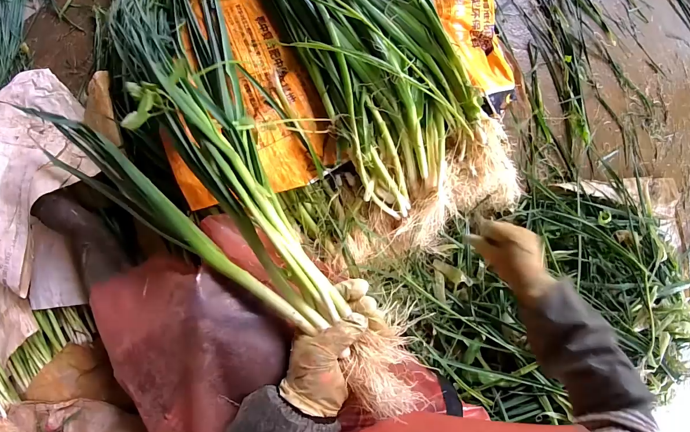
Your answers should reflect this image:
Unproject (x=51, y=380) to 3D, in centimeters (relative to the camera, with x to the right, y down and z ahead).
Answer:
(-67.6, 36.7, 54.1)

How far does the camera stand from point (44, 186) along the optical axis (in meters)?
0.520

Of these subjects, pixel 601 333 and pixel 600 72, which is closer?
pixel 601 333

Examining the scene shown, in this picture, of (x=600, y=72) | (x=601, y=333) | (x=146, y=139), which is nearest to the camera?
(x=601, y=333)

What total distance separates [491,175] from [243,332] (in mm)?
500

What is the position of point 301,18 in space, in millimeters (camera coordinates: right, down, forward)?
(-74, -341, 546)

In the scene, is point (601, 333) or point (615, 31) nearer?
point (601, 333)

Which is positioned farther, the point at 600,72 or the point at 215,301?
the point at 600,72

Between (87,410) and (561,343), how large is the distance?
903 mm

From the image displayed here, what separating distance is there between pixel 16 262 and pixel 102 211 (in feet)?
0.778

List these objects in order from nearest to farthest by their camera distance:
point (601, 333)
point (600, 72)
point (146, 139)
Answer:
1. point (601, 333)
2. point (146, 139)
3. point (600, 72)

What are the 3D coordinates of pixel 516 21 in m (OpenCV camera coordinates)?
(0.479, -0.548, 0.806)

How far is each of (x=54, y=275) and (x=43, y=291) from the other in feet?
0.180

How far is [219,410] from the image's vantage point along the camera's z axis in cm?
33.6

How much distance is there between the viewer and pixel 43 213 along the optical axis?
53.2 centimetres

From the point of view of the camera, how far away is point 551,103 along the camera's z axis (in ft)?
2.611

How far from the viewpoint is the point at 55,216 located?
553mm

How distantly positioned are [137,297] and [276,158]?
0.989 feet

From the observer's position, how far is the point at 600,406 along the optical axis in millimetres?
275

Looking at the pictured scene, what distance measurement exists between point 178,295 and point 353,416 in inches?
9.54

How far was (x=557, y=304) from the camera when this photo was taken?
368 millimetres

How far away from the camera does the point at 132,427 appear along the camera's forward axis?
0.554m

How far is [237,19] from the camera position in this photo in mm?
561
